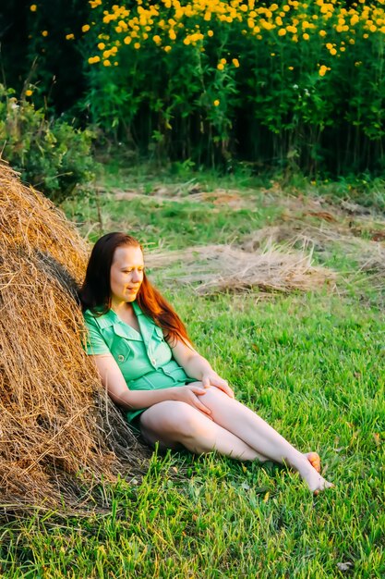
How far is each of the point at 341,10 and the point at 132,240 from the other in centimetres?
649

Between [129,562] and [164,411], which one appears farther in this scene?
[164,411]

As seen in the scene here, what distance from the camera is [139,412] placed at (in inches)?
159

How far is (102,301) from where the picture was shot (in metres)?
4.16

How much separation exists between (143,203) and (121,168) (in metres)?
1.62

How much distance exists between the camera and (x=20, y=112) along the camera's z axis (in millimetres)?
6898

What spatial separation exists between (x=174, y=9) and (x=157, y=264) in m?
4.25

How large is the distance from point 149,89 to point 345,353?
5393 millimetres

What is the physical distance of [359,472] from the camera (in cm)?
386

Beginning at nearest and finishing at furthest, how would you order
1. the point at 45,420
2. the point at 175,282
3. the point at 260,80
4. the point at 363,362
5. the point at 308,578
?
the point at 308,578, the point at 45,420, the point at 363,362, the point at 175,282, the point at 260,80

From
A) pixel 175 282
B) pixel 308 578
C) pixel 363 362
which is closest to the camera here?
pixel 308 578

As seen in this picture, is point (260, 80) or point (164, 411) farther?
point (260, 80)

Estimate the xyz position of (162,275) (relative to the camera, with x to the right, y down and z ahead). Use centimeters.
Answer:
(-23, -11, 683)

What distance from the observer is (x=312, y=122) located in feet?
30.4

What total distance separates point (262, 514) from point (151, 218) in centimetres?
500

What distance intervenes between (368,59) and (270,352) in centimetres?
494

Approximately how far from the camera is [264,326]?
5.83 m

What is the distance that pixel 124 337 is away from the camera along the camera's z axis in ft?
13.6

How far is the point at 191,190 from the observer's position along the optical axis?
9188mm

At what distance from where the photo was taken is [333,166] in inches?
389

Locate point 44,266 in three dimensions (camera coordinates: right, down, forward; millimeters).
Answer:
(-661, -101, 3943)

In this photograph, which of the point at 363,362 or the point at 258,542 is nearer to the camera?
the point at 258,542

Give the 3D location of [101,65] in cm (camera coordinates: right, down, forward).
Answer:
(-104, -254, 1002)
